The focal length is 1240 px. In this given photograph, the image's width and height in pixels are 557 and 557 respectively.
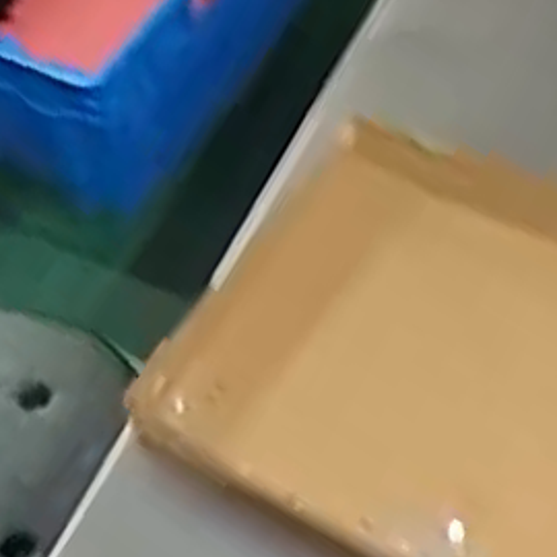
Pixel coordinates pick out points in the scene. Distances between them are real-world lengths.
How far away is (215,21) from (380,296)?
116.6cm

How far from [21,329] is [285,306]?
15.67 inches

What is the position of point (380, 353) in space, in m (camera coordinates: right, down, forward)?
(0.060, 0.044, 0.726)

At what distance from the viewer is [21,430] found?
102.4cm

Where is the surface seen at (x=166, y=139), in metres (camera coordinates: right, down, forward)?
(-0.159, -0.198, 1.774)

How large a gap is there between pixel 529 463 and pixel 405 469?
7.0 centimetres

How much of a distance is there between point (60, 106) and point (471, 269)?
986 mm

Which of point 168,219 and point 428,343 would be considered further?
point 168,219

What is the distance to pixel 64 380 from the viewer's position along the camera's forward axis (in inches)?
41.04

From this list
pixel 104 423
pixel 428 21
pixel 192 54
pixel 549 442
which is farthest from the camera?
pixel 192 54

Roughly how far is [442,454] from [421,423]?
21 mm

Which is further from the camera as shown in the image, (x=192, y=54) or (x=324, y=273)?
(x=192, y=54)

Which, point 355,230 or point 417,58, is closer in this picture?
point 355,230

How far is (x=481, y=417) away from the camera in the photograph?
703mm

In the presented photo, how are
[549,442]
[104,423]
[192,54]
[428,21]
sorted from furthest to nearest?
[192,54] → [104,423] → [428,21] → [549,442]

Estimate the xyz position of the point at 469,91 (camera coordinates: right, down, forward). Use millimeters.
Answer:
(137, -134, 881)

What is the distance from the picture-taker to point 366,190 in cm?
73.3

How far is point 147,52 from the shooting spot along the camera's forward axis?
5.540ft

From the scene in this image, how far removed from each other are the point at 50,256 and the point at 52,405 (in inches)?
30.86

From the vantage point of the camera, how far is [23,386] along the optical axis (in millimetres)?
1044

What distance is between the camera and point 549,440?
68.5cm

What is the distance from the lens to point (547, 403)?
2.274ft

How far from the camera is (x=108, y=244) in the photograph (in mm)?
1773
